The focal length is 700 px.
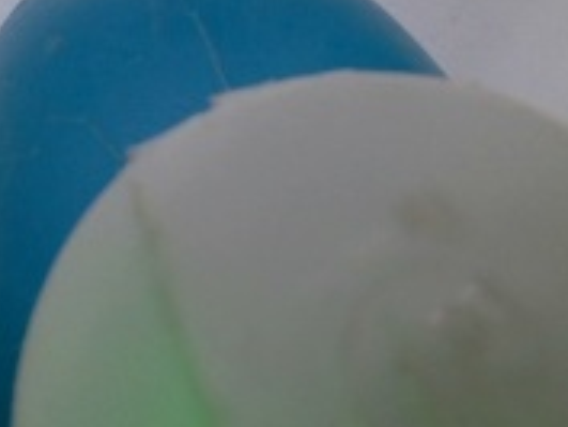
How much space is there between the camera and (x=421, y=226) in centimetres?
7.4

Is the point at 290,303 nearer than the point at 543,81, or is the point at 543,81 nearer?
the point at 290,303

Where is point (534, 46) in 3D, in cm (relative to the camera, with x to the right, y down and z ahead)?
(8.3, -5.7, 25.2)

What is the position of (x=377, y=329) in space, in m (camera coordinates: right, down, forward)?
(0.008, 0.010, 0.067)

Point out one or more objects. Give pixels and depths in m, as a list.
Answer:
- white cap (425, 303): 0.069 m

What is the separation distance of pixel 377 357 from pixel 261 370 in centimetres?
1.0

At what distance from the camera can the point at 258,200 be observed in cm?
7.2

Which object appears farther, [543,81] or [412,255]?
[543,81]

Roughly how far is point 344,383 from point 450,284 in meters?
0.01

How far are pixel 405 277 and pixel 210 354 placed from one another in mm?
20

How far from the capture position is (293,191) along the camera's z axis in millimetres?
74

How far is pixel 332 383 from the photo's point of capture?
0.06 m

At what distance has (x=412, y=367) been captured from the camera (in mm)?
66

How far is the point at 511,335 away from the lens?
2.78 inches

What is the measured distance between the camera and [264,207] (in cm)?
7.2

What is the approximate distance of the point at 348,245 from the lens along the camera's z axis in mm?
71
